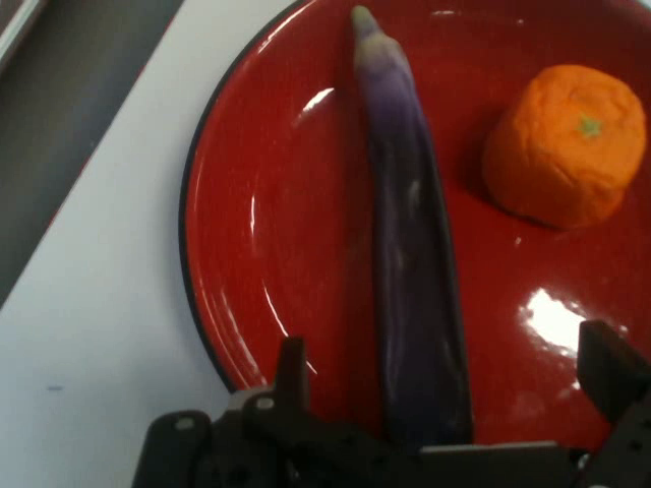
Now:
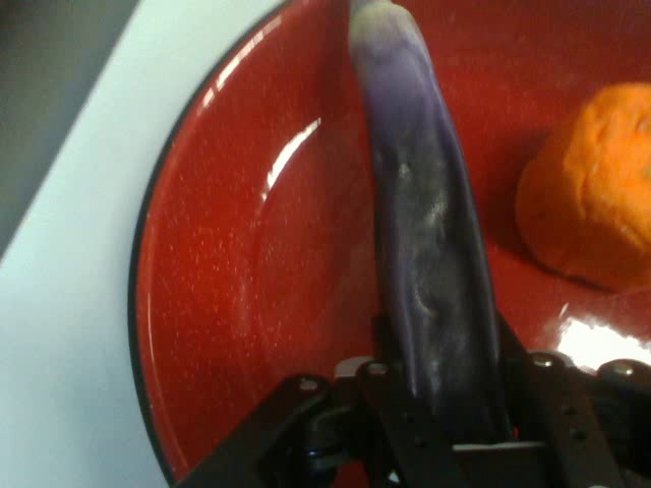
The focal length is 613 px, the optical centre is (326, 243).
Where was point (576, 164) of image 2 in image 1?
[522, 123]
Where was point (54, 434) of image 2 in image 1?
[113, 327]
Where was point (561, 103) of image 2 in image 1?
[521, 83]
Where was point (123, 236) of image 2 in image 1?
[170, 176]
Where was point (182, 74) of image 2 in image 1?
[220, 51]
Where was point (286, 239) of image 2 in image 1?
[299, 183]
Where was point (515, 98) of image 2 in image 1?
[485, 78]
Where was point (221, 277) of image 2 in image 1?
[248, 208]
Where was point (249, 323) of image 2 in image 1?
[269, 246]
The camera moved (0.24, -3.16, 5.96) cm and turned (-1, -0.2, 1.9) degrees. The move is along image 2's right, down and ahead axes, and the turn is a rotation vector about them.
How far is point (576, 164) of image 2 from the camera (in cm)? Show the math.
In image 1: (522, 123)
Lens distortion: small
Corrected for the turn = (522, 123) rotated by (1, 0.2, -1.9) degrees = (521, 105)
Disparity in y = 105 - 164 = -59 px
Pixels from centre = 105 - 243 = -138 px
Depth = (focal length × move down - pixels from centre × move ahead) / disparity = (613 × (-3.16) - (-138) × 5.96) / (-59) = (-1937.08 - (-822.48)) / (-59) = -1114.6 / (-59) = 18.9 cm
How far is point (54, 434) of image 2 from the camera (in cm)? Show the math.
In image 1: (113, 327)
Lens distortion: small
Corrected for the turn = (113, 327) rotated by (1, 0.2, -1.9) degrees = (119, 323)
Disparity in y = 323 - 434 = -111 px
Pixels from centre = 323 - 243 = 80 px
Depth = (focal length × move down - pixels from centre × move ahead) / disparity = (613 × (-3.16) - 80 × 5.96) / (-111) = (-1937.08 - 476.8) / (-111) = -2413.88 / (-111) = 21.7 cm
